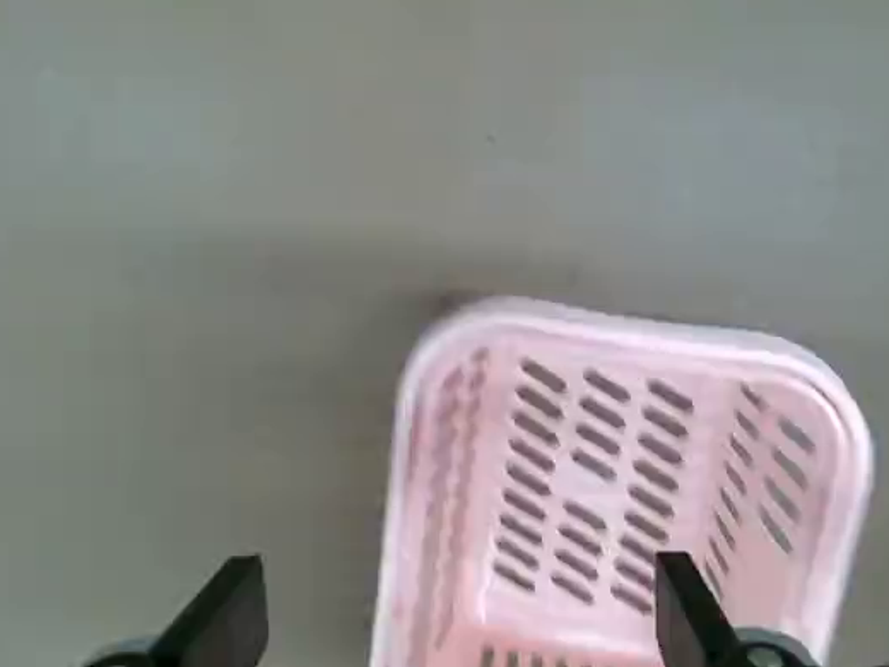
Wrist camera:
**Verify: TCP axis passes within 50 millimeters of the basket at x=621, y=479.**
no

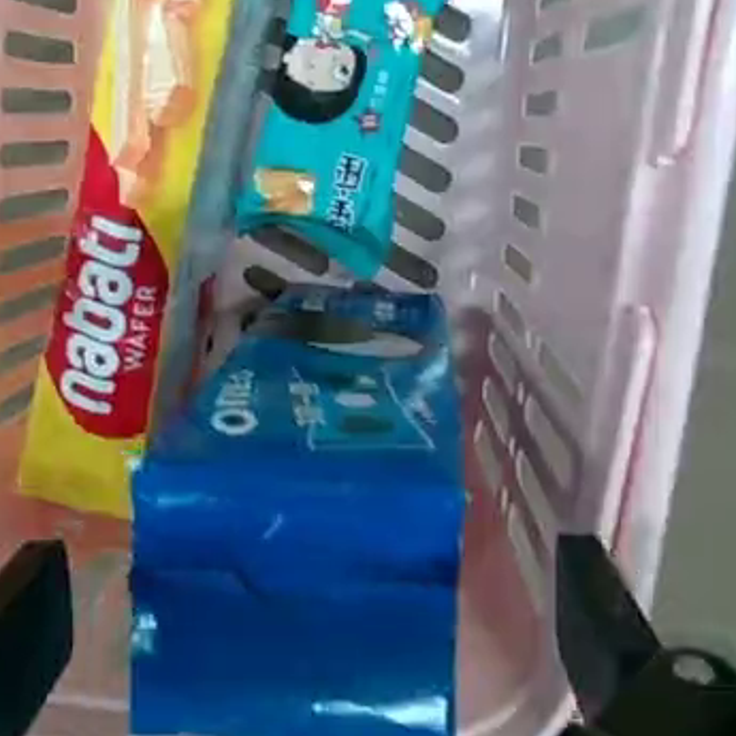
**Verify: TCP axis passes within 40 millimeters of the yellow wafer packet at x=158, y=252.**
no

